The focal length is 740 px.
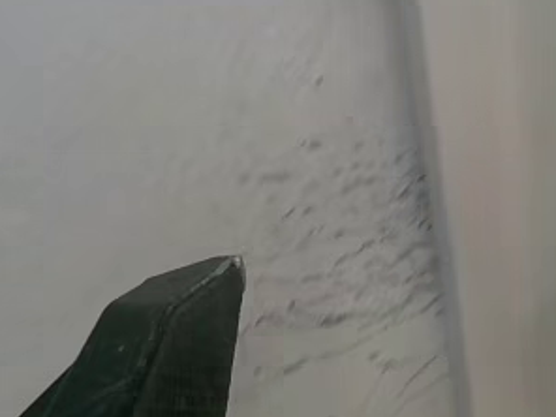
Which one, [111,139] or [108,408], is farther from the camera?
[111,139]

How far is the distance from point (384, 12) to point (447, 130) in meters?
0.02

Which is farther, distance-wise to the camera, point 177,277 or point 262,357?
point 262,357

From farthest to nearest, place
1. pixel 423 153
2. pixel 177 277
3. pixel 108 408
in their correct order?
1. pixel 423 153
2. pixel 177 277
3. pixel 108 408

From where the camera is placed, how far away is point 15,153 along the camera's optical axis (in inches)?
4.04

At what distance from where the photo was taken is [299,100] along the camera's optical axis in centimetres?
11.6

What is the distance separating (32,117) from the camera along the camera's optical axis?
0.10m

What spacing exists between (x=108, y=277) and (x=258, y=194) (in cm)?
2.5

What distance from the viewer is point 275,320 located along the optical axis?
5.05 inches

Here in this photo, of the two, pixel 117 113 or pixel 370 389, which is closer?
pixel 117 113

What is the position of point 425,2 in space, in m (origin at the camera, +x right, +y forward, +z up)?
(0.022, 0.110, 0.031)

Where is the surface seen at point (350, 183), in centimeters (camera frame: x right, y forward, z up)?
(1.2, 12.5, 0.4)

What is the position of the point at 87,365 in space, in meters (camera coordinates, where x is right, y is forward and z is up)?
(-0.018, 0.075, -0.015)

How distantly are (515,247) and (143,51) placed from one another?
0.06 m

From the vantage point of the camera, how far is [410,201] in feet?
0.43

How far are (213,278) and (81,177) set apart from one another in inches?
1.01

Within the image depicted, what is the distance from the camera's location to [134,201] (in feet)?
0.36

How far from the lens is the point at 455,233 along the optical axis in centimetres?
12.9

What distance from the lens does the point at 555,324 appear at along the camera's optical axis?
0.12 m

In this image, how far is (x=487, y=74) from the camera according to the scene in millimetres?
104

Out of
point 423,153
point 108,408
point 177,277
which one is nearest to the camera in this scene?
point 108,408

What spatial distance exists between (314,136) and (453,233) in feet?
0.10

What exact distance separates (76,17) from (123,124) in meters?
0.01
